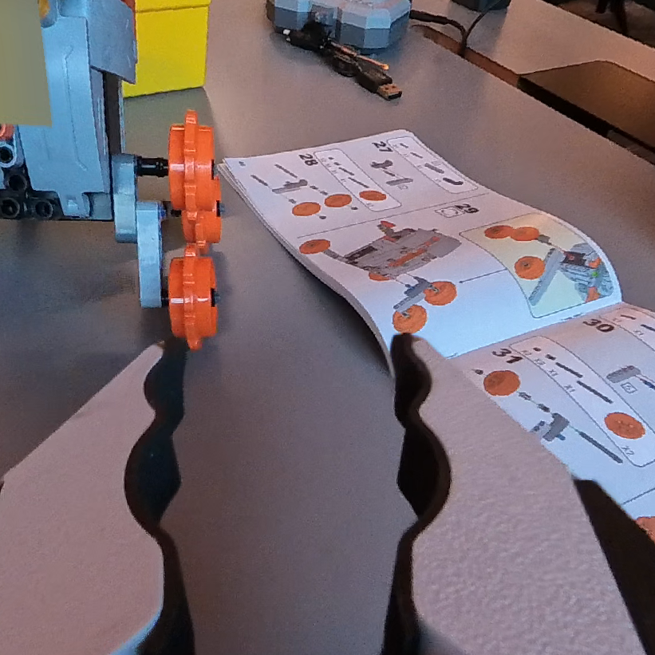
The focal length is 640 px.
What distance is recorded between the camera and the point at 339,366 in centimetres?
25.6

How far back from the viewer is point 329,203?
347 millimetres

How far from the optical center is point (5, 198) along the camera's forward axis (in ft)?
0.713

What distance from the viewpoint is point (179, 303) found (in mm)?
232

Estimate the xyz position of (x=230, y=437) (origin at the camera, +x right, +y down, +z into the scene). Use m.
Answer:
(-0.036, 0.041, 0.222)

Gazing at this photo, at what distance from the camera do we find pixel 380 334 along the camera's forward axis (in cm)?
25.5

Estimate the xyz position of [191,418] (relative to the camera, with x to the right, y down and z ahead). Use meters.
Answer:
(-0.051, 0.035, 0.227)

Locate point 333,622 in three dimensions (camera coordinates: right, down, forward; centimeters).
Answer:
(0.1, 8.6, 17.4)

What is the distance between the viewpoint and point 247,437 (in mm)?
223

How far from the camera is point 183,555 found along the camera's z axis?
186mm

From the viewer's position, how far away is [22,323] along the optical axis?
25.7cm

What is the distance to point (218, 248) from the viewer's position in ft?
1.017
